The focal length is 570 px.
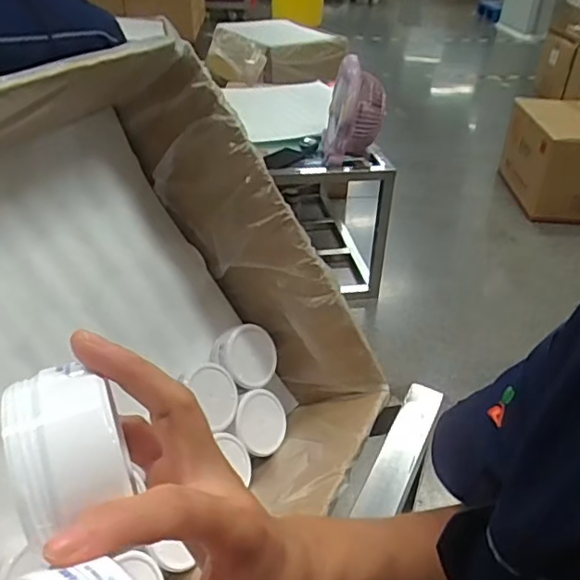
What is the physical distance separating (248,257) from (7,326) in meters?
0.252

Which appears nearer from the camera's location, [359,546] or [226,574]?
[226,574]

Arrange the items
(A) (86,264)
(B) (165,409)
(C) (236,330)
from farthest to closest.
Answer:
1. (C) (236,330)
2. (A) (86,264)
3. (B) (165,409)

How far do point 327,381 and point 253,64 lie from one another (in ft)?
5.795

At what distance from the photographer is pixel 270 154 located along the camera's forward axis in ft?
5.171

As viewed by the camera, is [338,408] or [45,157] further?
[338,408]

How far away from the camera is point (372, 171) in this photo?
60.50 inches

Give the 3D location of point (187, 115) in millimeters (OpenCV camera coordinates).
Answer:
(-109, -186, 610)

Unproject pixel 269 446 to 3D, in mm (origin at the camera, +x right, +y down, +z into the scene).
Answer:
(-24, 182, 669)

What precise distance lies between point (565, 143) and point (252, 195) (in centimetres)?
169.6

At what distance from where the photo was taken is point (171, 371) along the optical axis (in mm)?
619

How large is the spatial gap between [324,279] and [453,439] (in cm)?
29.9

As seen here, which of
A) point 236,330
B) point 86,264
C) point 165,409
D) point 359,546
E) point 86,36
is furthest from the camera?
point 86,36

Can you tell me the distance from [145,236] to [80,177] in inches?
3.70

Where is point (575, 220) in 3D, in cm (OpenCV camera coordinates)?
(104.9, -25.3, 211.1)

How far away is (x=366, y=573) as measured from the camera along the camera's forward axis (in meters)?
0.299

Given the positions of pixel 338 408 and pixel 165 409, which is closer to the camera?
pixel 165 409

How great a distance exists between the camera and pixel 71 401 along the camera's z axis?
0.209m

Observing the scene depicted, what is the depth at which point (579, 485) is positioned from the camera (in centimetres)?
24.1

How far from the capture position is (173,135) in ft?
2.097

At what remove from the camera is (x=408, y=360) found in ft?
4.812

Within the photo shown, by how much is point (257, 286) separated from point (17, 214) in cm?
26.4

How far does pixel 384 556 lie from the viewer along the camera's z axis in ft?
1.027
